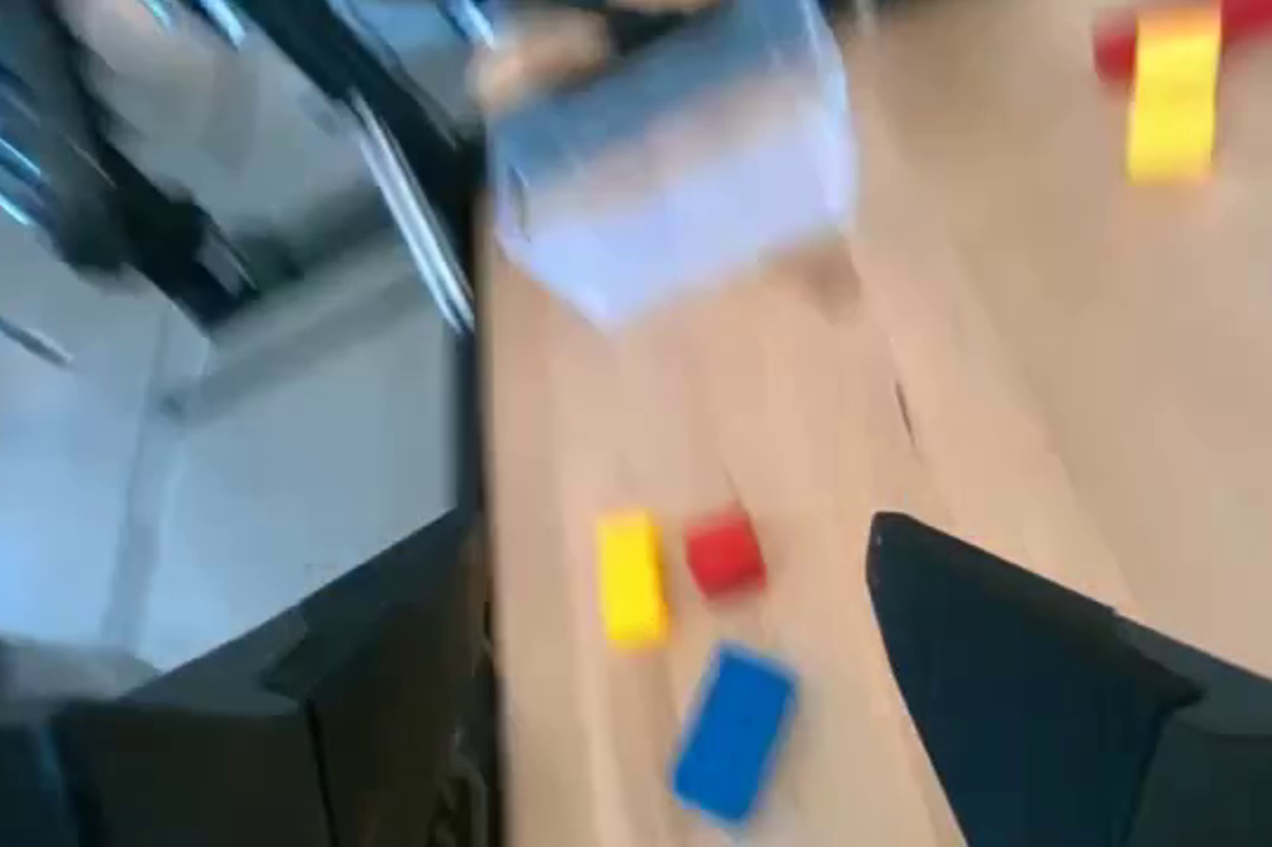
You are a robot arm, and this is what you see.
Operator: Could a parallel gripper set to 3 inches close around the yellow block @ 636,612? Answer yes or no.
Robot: Yes.
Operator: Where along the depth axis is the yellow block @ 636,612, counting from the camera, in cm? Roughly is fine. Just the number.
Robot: 35
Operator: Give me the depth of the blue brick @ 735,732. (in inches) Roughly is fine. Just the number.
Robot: 12
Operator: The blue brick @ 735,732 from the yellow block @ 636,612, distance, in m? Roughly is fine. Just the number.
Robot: 0.07
